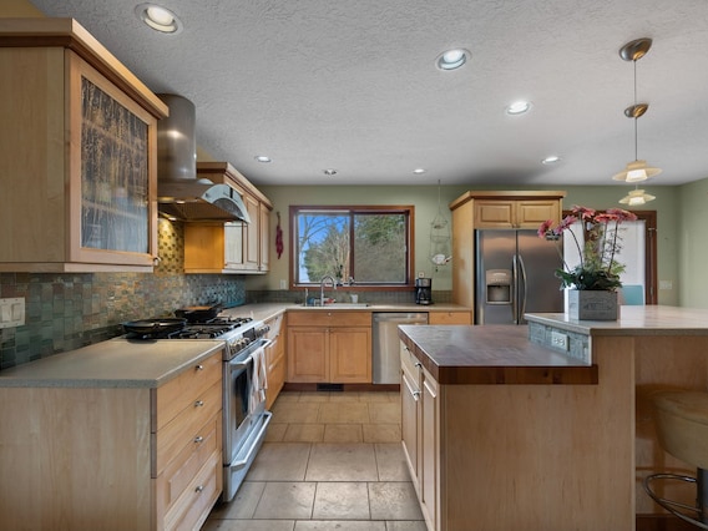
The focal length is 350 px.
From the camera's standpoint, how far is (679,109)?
8.45ft

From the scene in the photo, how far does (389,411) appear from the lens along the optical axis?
3.29 meters

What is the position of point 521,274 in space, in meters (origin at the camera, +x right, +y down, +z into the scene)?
(1.79, 0.10, 3.84)

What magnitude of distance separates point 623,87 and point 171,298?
339cm

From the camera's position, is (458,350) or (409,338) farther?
(409,338)

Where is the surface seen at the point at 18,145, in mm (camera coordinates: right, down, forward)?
(-1208, -432, 1184)

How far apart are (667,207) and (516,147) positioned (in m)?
3.16

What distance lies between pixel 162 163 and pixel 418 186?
127 inches

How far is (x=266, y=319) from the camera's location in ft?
9.45

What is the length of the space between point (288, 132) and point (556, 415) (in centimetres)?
256

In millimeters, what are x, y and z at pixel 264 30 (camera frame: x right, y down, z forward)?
(-425, -1109, 1618)

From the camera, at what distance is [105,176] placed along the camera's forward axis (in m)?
1.40

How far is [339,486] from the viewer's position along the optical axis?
6.97ft

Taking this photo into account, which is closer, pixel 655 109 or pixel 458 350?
pixel 458 350

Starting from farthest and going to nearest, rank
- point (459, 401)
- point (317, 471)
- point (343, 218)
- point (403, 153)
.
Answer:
point (343, 218)
point (403, 153)
point (317, 471)
point (459, 401)

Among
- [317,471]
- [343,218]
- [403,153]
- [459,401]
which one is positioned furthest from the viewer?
[343,218]

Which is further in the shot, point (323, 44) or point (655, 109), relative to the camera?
point (655, 109)

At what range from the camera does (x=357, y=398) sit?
12.0 ft

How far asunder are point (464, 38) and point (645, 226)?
15.4 feet

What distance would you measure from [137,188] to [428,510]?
2.05m

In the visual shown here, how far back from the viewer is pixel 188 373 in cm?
152

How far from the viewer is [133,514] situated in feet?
4.03

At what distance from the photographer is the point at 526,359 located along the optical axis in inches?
60.1
